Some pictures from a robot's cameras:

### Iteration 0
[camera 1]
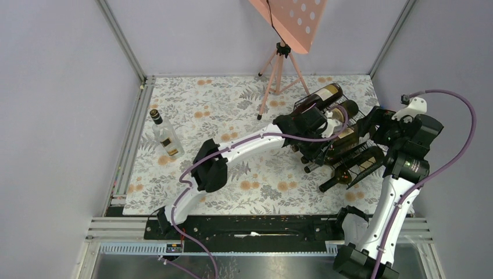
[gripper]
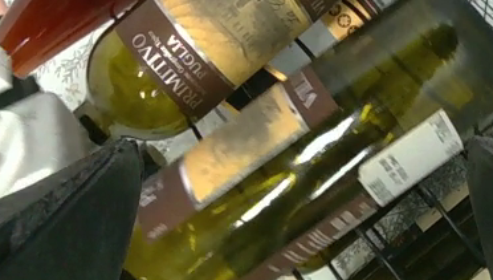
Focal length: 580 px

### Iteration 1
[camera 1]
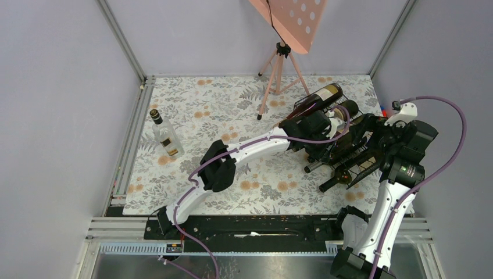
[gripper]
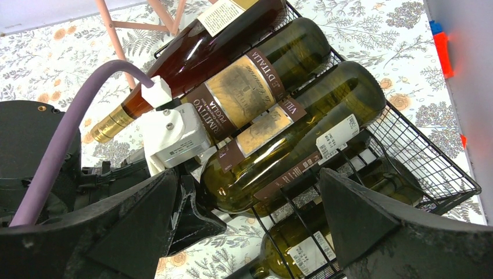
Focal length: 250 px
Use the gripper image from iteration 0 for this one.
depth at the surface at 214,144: 25.9cm
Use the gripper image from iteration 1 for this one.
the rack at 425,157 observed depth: 37.0cm
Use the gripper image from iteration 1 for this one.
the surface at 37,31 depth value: 71.7cm
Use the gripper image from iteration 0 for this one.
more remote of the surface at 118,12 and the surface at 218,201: The surface at 118,12
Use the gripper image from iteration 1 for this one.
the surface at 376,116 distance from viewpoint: 25.8cm
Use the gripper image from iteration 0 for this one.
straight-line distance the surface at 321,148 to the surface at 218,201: 5.0cm
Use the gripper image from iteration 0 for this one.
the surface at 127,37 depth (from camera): 30.7cm
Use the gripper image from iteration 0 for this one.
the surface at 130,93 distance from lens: 31.3cm
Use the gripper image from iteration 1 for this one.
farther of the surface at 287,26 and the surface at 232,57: The surface at 232,57
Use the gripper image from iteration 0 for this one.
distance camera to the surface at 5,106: 20.8cm
